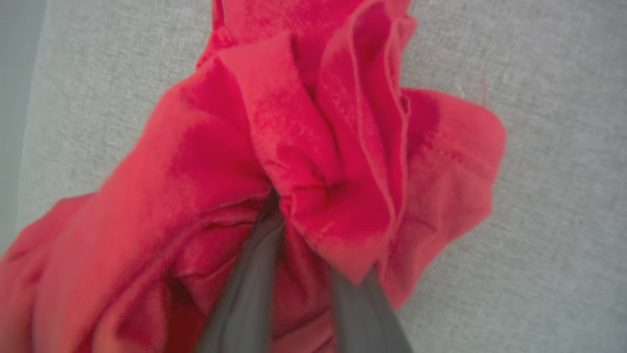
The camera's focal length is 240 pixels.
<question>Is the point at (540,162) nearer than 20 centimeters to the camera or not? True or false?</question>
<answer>true</answer>
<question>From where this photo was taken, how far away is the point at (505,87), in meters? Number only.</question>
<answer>0.092</answer>
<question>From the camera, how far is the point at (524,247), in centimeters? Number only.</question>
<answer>10.1</answer>
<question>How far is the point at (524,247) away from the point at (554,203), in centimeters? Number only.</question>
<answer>2.3</answer>
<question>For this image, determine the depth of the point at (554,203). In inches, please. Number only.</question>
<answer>3.8</answer>
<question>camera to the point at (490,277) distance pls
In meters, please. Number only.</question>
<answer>0.106</answer>
